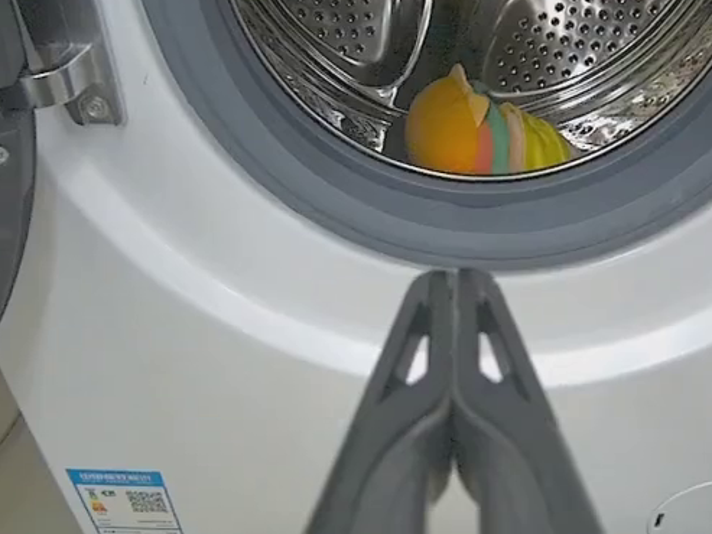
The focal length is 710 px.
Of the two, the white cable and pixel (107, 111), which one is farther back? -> Not in the image
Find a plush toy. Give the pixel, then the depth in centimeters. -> (478, 134), 53.4 centimetres
